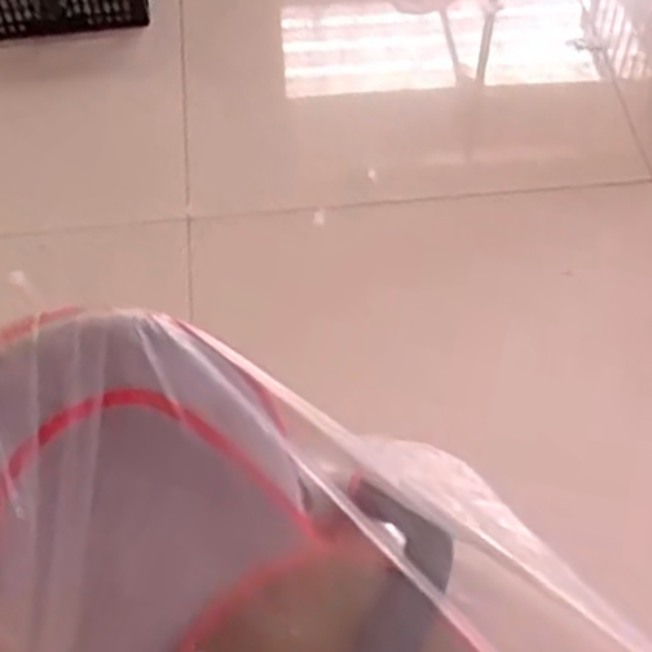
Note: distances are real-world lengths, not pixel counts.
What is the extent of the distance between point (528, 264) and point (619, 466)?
35.3 cm

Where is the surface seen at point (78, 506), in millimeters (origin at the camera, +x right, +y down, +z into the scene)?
(-149, 109, 602)

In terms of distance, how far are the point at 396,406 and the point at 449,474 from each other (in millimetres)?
709

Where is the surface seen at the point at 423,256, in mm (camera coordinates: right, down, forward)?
(163, -116, 1593)

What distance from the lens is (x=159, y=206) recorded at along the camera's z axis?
1.917 metres

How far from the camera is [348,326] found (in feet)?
5.386

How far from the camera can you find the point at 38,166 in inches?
71.55

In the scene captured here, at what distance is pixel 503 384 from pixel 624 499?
26.0 cm

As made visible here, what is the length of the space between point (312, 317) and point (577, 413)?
1.538ft

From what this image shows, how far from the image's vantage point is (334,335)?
1.645 m

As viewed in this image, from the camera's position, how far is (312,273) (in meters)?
1.622

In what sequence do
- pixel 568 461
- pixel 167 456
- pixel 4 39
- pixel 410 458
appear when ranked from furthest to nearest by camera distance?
pixel 4 39, pixel 568 461, pixel 410 458, pixel 167 456

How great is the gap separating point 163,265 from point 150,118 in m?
0.407

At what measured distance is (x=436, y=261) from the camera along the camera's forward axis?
1.592m

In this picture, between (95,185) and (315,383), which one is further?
(95,185)

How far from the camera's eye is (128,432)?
604 millimetres

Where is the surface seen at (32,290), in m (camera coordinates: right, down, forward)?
(-0.451, -0.056, 1.528)

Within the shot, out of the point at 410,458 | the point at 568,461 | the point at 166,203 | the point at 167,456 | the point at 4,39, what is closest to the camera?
the point at 167,456

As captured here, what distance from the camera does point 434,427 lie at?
1.649 meters

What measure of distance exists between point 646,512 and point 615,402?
17.6 cm

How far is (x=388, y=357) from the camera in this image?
1.652 m

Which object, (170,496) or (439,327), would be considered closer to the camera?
(170,496)

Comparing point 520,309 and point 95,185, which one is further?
point 95,185
